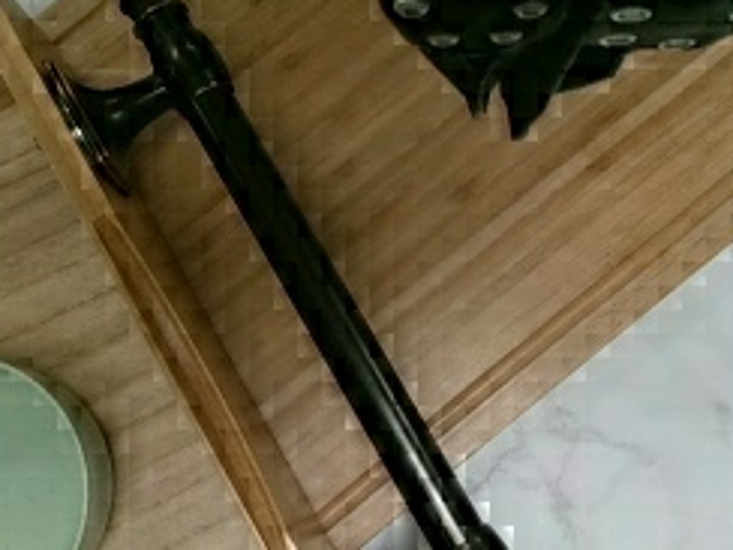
Question: Distance between the point at <76, 52> and the spot at <575, 181> please
(Unit: metres) No need to be exact.
Answer: 0.25 m

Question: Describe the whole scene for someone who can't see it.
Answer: A long, glossy black bar with a round flared mount at one end lies diagonally across brown wooden surfaces. A black item with shiny round metal-looking spots is at the top right, and part of a pale green round item shows at the lower left. A white surface with grey marbling fills the lower right corner.

Question: camera to the point at <220, 485> distance pls
(Unit: metres) No need to be exact.
Answer: 0.40 m

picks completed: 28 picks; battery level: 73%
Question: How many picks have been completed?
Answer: 28 picks

Question: Depth to the point at <16, 410>, please. (Unit: metres) No need to be exact.
Answer: 0.41 m

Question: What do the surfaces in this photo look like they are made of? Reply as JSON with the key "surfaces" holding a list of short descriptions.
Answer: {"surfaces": ["brown wood", "white marble-look with grey veins"]}

Question: What depth would a depth sensor at the camera report for the spot at <575, 181>? (Unit: metres) No need to be exact.
Answer: 0.44 m

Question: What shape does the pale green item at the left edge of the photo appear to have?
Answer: It appears to be round, with a curved rim.

